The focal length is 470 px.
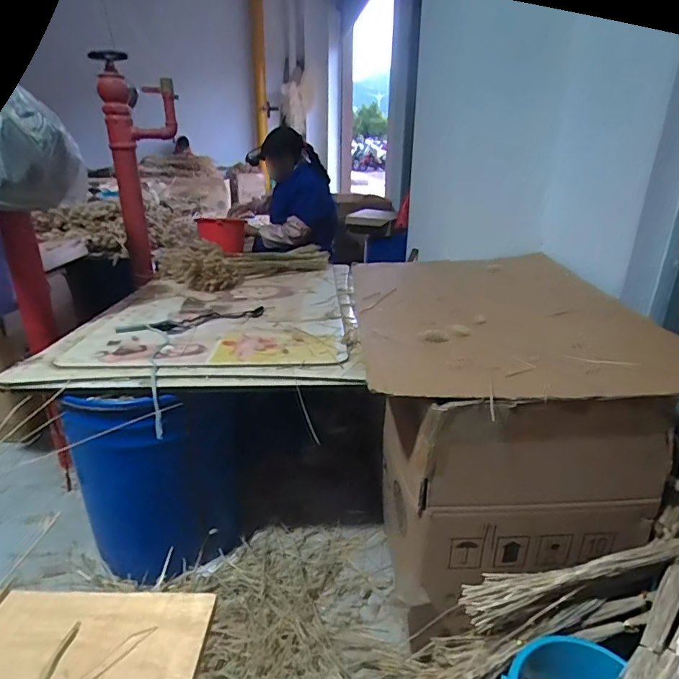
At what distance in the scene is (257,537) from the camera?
1.17m

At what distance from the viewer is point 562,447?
72.7 cm

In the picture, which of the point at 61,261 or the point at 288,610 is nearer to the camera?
the point at 288,610

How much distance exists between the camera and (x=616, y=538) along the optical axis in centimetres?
79.4

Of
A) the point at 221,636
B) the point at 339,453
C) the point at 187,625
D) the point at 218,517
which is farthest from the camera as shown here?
the point at 339,453

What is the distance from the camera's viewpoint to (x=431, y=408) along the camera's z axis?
68.7cm

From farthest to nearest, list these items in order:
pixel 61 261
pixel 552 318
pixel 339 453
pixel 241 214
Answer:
pixel 241 214, pixel 61 261, pixel 339 453, pixel 552 318

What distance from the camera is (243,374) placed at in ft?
2.99

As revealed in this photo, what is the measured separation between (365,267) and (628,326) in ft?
2.15

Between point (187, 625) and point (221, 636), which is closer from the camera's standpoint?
point (187, 625)

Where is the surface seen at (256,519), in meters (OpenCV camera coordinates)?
(-0.208, 0.453, 1.190)

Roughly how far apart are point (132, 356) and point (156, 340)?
95 millimetres

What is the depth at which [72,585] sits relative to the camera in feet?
3.43

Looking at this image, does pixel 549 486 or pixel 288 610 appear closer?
pixel 549 486

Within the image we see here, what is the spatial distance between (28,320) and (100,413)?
2.046 feet

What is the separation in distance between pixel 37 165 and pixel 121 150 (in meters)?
0.65

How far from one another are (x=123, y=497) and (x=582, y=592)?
2.857ft

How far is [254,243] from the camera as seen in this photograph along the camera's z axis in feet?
8.26

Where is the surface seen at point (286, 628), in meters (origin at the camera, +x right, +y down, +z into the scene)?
(-0.103, 0.560, 0.917)

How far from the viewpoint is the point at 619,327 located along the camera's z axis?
35.50 inches

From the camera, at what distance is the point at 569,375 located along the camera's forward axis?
73.0cm

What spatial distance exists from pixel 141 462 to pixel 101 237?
4.690 feet

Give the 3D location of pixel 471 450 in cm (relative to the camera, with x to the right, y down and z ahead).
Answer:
(20.0, 16.8, 71.7)
